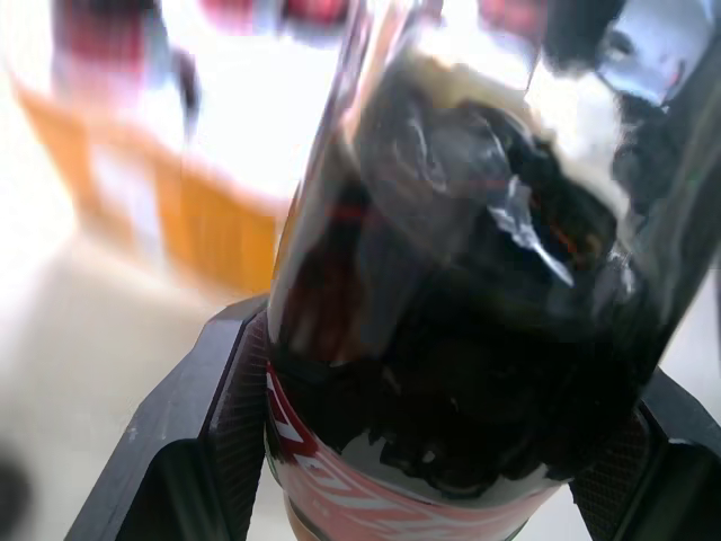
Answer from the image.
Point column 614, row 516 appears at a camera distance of 0.066 meters.
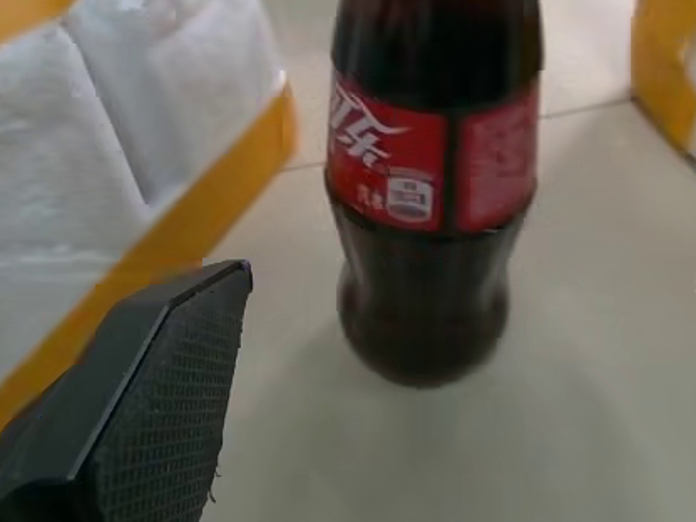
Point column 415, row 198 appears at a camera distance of 0.147 meters.
